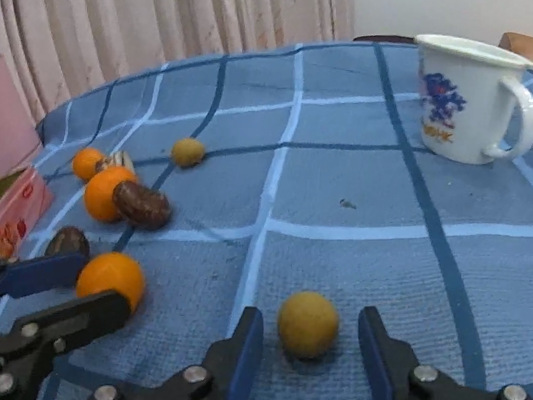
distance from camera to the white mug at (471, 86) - 0.18 metres
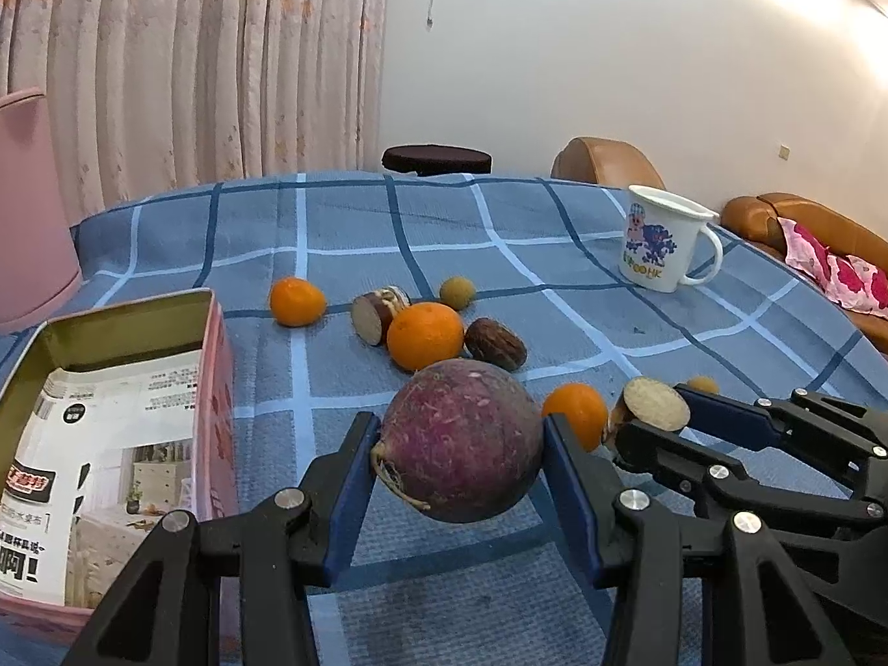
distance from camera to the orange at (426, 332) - 0.23 metres
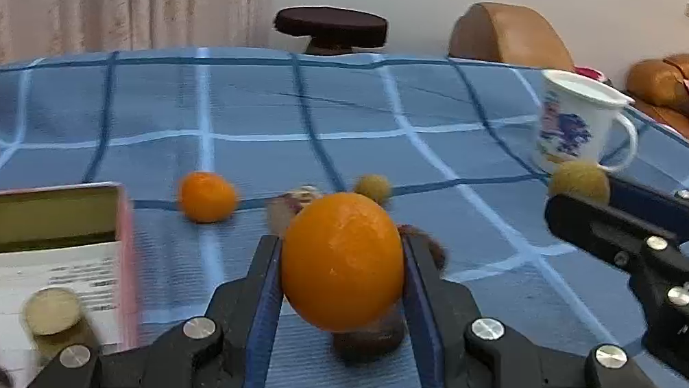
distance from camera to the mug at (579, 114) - 0.36 metres
